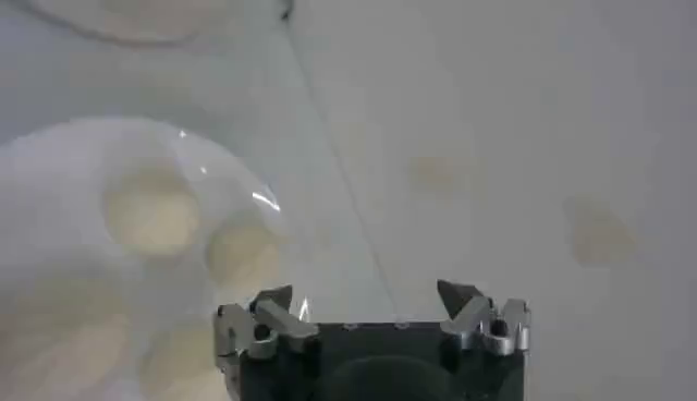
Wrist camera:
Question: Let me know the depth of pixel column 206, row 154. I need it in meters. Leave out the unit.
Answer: 0.374

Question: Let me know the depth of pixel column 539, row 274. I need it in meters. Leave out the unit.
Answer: 0.467

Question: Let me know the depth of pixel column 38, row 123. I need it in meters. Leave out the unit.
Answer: 0.288

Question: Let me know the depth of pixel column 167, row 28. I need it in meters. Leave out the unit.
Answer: 0.410

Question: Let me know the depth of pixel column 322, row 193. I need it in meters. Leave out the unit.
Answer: 0.547

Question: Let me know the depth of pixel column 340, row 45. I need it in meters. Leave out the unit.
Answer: 0.597

